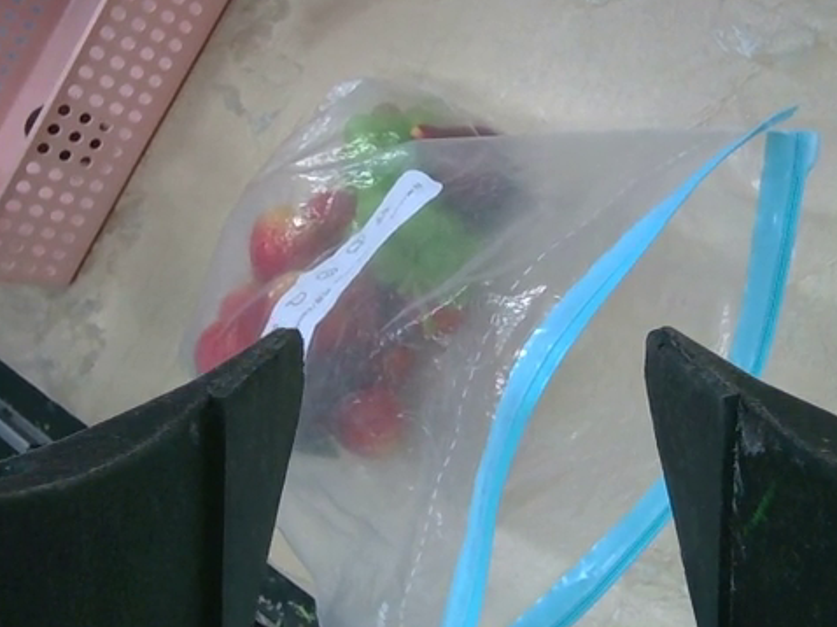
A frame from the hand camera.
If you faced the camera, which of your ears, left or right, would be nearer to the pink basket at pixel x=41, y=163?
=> right
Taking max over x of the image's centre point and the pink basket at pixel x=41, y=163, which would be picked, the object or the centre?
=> the centre
